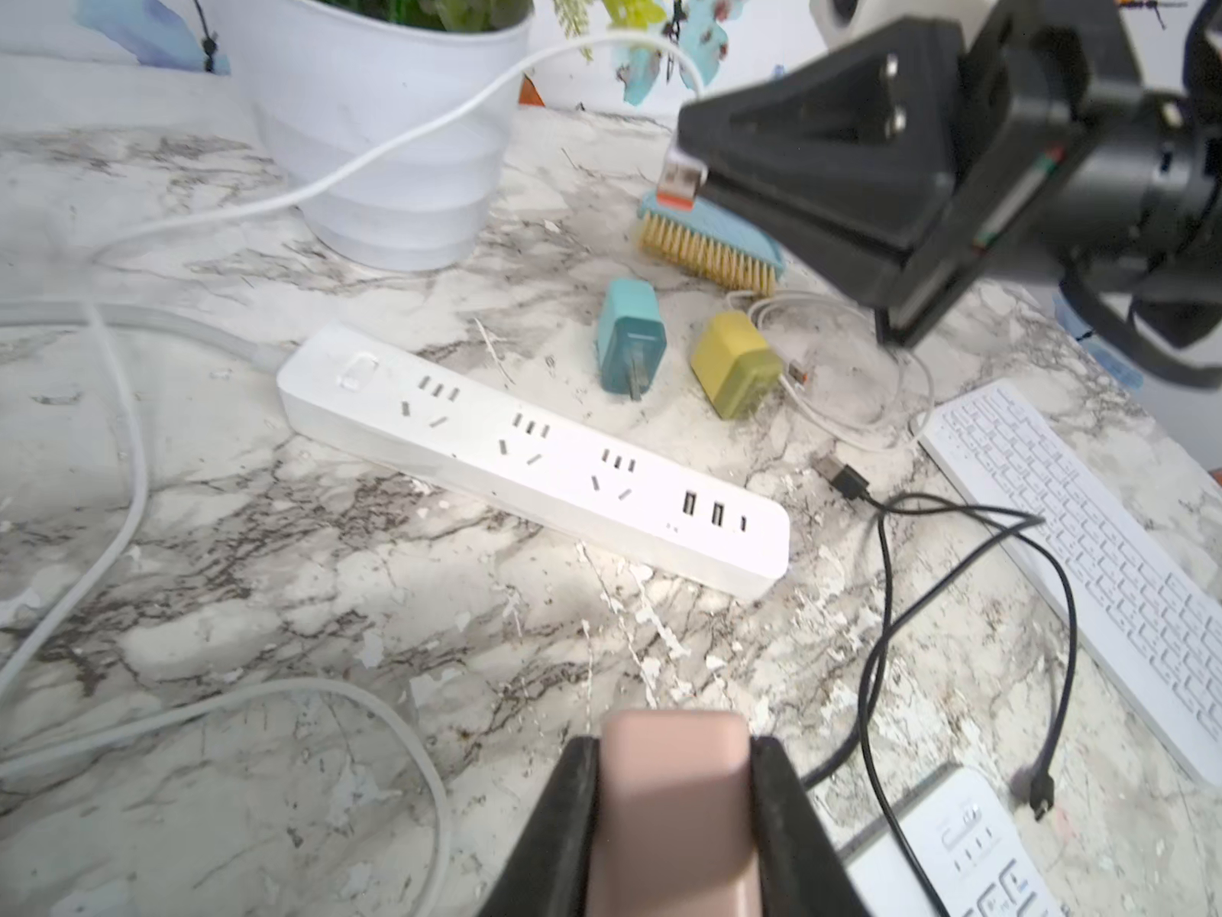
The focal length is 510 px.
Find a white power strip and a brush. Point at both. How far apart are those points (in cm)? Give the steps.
White power strip: pixel (532, 460), depth ≈ 21.9 cm
Brush: pixel (710, 238), depth ≈ 39.3 cm
Difference across the image ≈ 18.6 cm
Depth difference = 39.3 - 21.9 = 17.4 cm
Distance = sqrt(difference across the image^2 + depth difference^2) = sqrt(18.6^2 + 17.4^2) = 25.5 cm
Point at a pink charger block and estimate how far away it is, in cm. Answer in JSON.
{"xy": [670, 802], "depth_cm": 7.4}
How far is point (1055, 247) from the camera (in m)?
0.14
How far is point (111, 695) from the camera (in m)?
0.16
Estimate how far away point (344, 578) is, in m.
0.19
